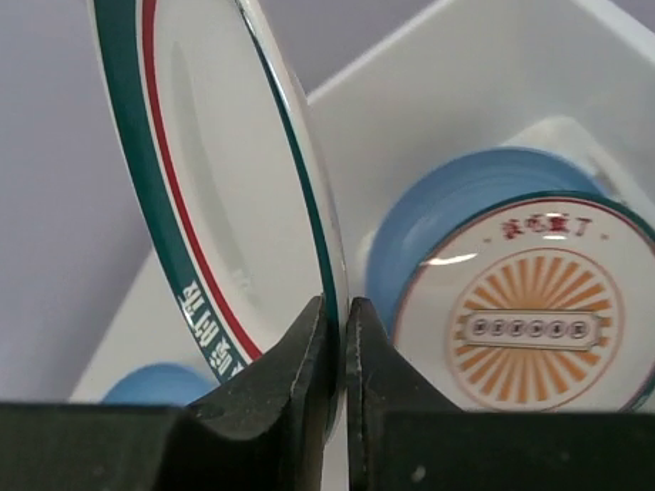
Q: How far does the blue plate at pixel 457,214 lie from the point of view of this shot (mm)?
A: about 447 millimetres
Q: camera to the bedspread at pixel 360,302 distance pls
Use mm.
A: not found
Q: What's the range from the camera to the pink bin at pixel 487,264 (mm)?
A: not in this picture
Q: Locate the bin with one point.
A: 593,57
